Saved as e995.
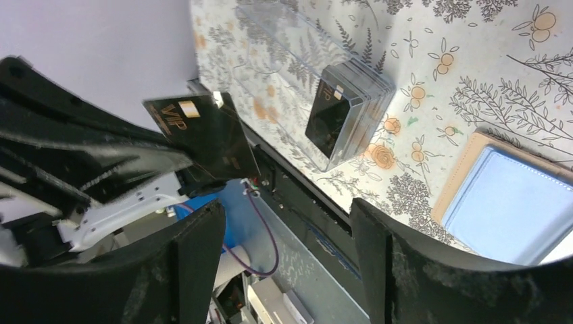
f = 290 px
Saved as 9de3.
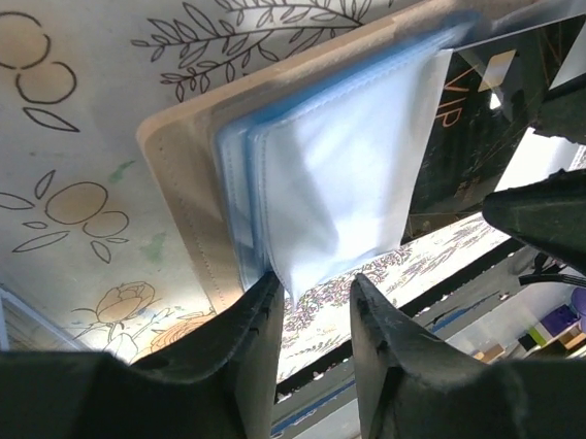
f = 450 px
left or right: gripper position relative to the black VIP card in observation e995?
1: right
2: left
1
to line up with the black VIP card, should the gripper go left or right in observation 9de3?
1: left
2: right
2
